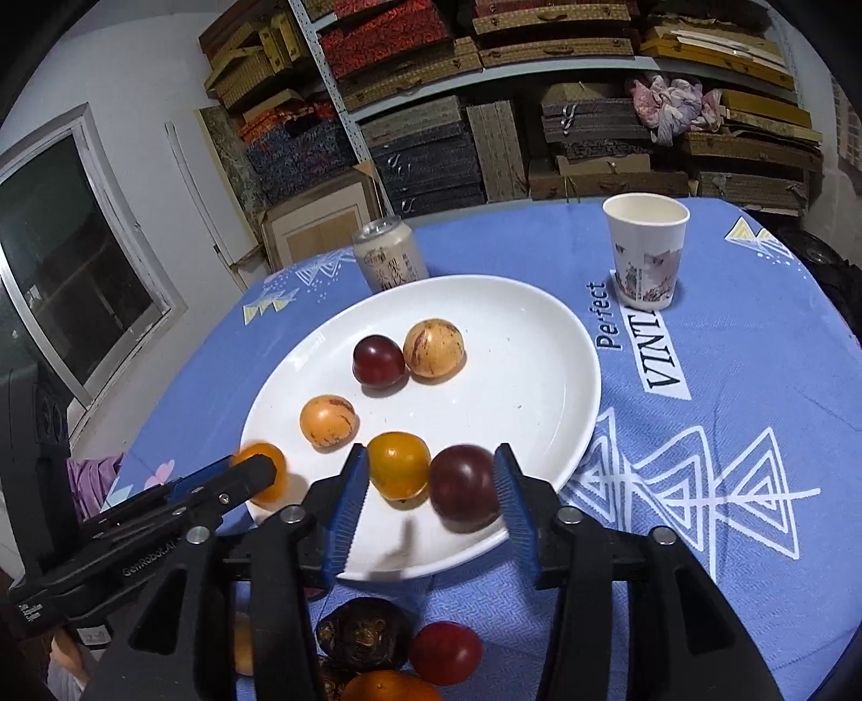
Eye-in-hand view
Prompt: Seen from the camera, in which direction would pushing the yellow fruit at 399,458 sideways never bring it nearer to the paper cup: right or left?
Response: left

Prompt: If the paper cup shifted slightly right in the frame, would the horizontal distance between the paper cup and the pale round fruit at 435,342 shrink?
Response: no

